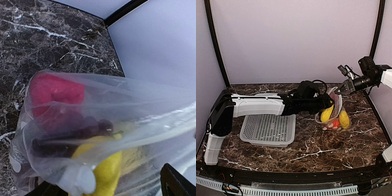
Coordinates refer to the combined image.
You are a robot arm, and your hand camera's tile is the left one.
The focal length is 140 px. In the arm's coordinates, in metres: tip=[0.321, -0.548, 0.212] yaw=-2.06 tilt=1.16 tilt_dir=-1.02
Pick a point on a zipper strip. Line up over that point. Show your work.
Zipper strip: pixel (188, 114)
Going straight down, the gripper lands at: (34, 164)
Offset right in the image ≈ 0.001 m
Offset up in the image ≈ 0.030 m
Image right, in the arm's axes = (cos(yaw), sin(yaw)) = (cos(-2.06), sin(-2.06)) = (-0.470, -0.883)
Image up, in the arm's axes = (-sin(yaw), cos(yaw)) = (0.883, -0.470)
Move = offset right × image right + offset up × image up = 0.001 × (-0.470, -0.883) + 0.030 × (0.883, -0.470) = (0.026, -0.015) m
New position = tip + move = (0.321, -0.548) + (0.026, -0.015) = (0.347, -0.563) m
Distance to move = √(0.026² + (-0.015)²) = 0.030 m
Already lined up (within 0.02 m)? 0.030 ≥ 0.02, so no
